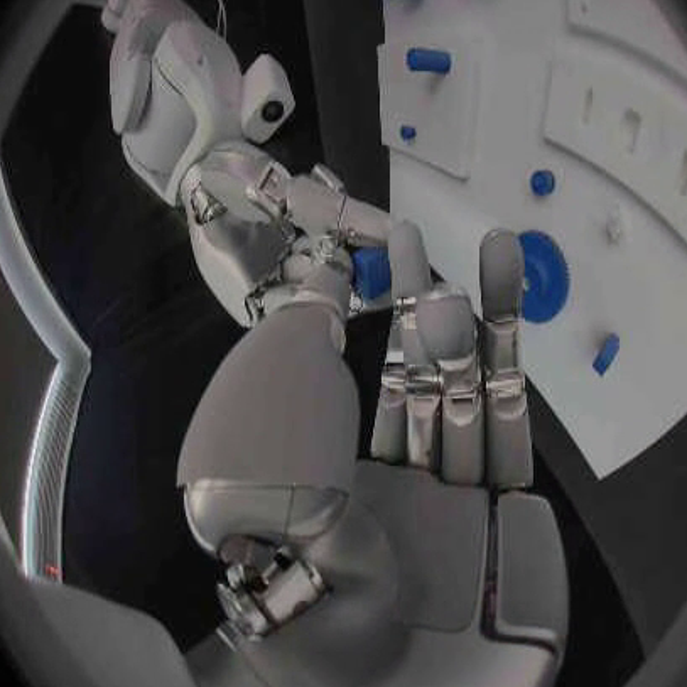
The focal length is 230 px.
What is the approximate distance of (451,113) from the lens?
128 mm

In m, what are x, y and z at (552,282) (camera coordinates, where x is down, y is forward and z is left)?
(-0.030, 0.105, -0.131)

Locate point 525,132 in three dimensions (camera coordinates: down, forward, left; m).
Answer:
(-0.103, 0.088, -0.108)

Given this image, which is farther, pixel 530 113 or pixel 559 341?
pixel 559 341

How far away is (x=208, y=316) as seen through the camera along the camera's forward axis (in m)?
1.01

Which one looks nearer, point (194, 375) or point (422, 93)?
point (422, 93)

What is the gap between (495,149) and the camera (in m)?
0.11

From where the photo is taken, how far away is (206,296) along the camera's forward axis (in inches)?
43.13

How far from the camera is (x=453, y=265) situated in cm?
19.4

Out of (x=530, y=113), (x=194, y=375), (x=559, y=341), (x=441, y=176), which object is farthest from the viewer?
(x=194, y=375)

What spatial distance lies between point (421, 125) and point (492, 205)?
86 millimetres

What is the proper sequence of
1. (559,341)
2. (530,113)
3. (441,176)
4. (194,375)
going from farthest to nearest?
(194,375) → (441,176) → (559,341) → (530,113)

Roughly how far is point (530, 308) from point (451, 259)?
3.40 inches

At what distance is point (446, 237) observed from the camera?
190 mm

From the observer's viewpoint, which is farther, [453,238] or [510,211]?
[453,238]

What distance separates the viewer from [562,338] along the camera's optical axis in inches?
4.37

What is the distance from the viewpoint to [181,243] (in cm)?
107.6

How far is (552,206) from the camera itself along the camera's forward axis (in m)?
0.09

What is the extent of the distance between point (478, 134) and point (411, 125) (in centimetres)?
7.2

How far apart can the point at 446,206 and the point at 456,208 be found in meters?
0.01

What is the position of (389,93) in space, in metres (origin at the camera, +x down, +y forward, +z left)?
(-0.192, 0.168, -0.039)

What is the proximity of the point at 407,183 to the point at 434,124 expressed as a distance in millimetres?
64

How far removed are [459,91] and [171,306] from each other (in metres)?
1.48
